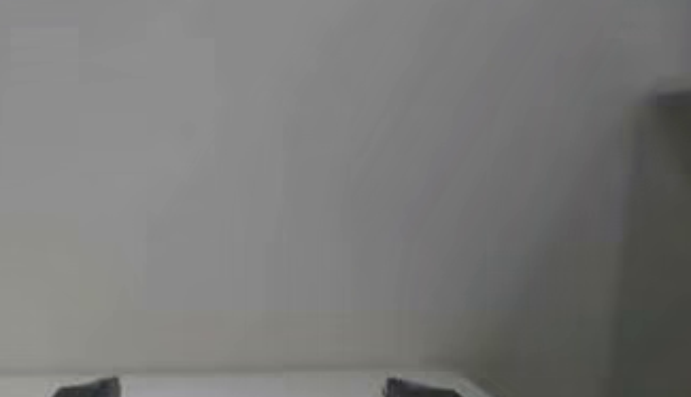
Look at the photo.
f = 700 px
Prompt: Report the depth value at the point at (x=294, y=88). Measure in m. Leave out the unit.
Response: 0.692

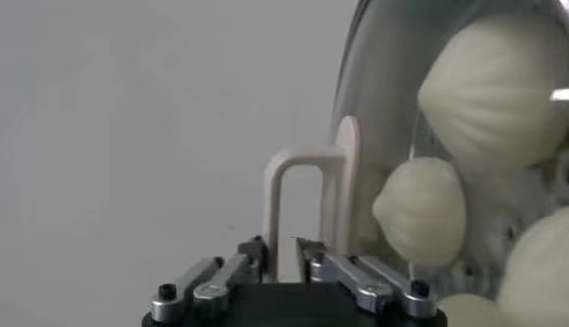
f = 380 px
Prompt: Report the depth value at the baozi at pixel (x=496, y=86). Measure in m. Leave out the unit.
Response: 0.205

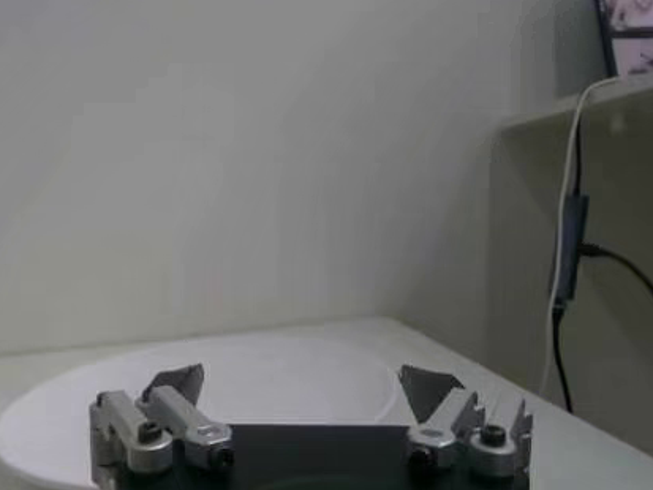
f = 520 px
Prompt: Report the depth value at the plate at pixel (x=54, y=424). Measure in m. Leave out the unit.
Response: 0.384

